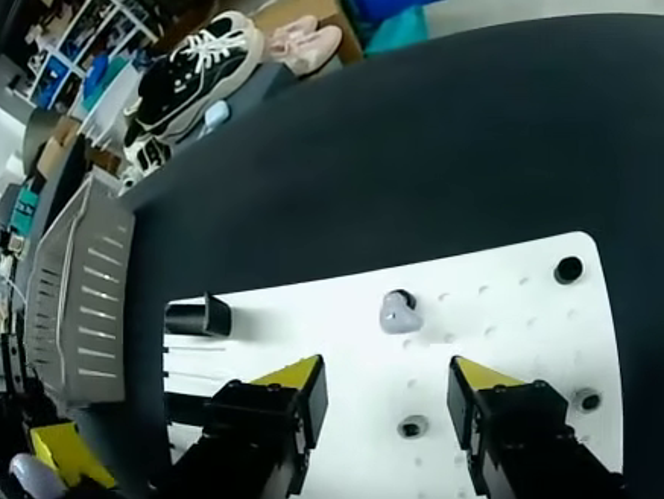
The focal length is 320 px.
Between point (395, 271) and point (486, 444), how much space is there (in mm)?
105

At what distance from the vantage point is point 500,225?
0.486 feet

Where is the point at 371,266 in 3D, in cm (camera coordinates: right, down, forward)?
(2.2, 1.0, 17.6)

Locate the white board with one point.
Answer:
(503, 312)

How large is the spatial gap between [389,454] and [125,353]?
0.951 ft

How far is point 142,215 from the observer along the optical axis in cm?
33.6

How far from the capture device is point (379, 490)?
12.8 cm

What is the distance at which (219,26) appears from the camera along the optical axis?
21.15 inches

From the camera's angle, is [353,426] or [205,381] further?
[205,381]

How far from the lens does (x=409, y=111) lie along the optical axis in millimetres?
199

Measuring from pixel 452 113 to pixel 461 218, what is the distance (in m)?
0.076

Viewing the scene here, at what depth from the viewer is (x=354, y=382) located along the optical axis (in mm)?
153

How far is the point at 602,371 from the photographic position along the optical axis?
0.318 feet

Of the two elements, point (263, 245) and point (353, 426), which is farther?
point (263, 245)

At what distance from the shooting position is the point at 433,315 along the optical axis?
14.4cm

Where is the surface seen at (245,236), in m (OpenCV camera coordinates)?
(-0.064, -0.009, 0.232)

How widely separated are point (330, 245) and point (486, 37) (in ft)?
0.668

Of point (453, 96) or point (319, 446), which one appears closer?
point (319, 446)
